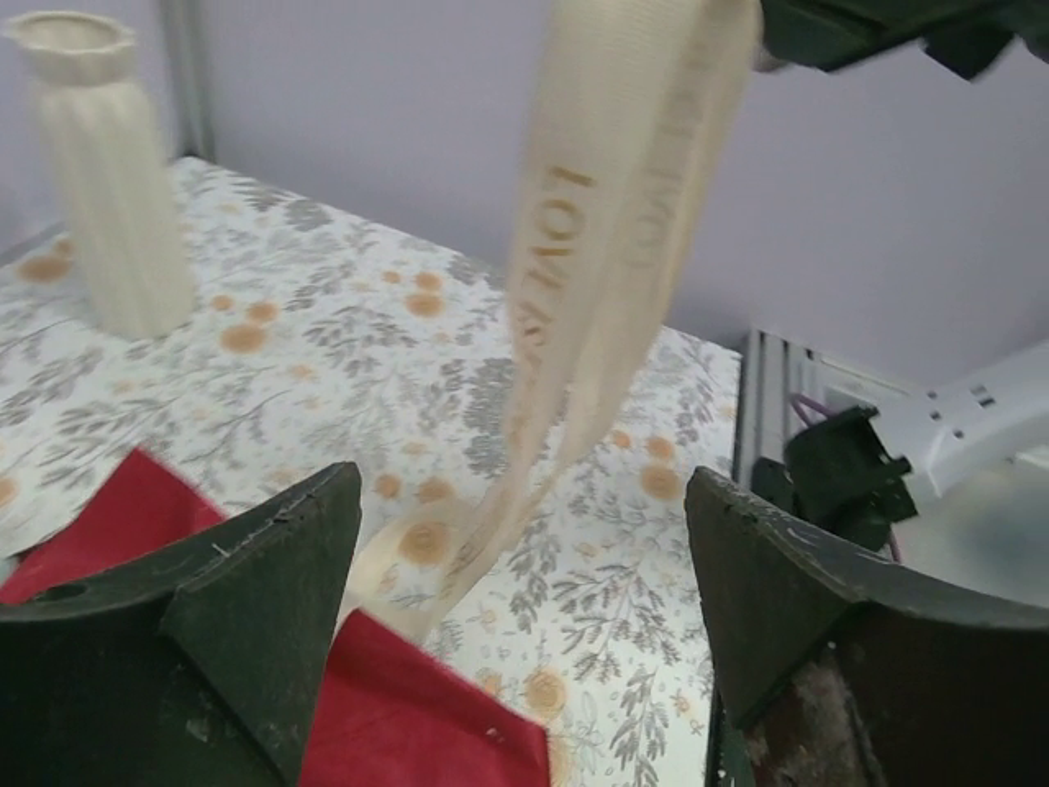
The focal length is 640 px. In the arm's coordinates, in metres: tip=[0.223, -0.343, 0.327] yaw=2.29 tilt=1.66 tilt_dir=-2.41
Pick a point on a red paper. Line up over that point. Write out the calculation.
Red paper: at (399, 722)
Where the gripper would land: below the picture
Error right in the picture ~ -0.019 m
Error up in the picture ~ 0.025 m
Picture right, in the arm's axes = (cos(yaw), sin(yaw)) = (cos(2.29), sin(2.29)) = (-0.659, 0.752)
Picture up, in the arm's axes = (-sin(yaw), cos(yaw)) = (-0.752, -0.659)
Move = error right * picture right + error up * picture up = -0.019 * (-0.659, 0.752) + 0.025 * (-0.752, -0.659) = (-0.006, -0.031) m
Goal = tip + move = (0.223, -0.343) + (-0.006, -0.031) = (0.217, -0.374) m
Distance to move = sqrt((-0.006)**2 + (-0.031)**2) = 0.032 m
Lined up already (within 0.02 m)? 0.032 >= 0.02, so no
